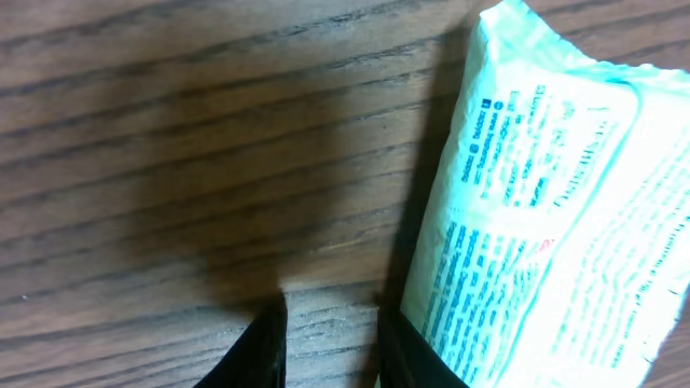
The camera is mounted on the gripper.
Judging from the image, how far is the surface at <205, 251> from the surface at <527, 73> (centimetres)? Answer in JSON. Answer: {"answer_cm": 9.2}
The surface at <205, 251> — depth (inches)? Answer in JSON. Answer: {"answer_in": 3.5}
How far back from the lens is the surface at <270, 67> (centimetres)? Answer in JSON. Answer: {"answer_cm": 7.9}
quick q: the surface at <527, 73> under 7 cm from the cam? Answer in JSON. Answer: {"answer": false}
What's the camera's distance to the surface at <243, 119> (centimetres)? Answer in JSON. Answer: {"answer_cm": 8.1}
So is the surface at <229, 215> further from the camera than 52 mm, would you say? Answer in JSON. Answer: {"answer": true}
